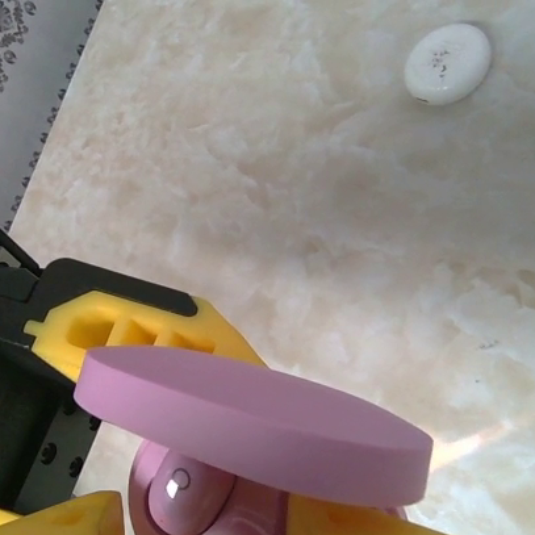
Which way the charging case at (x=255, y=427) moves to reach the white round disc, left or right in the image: right.
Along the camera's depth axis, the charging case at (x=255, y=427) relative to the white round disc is closer.
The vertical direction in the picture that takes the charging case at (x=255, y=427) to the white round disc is up.
